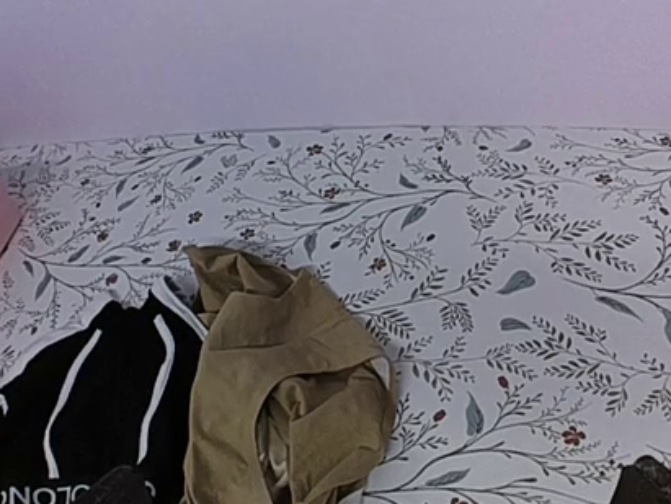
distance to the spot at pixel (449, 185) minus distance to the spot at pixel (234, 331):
0.112 m.
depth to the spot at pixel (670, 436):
0.306 m.
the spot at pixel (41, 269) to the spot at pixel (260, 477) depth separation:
0.238 m.
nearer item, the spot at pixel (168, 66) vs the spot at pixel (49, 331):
The spot at pixel (49, 331).
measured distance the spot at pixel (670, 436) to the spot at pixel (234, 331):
0.311 m.
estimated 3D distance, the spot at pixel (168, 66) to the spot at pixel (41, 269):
0.276 m.
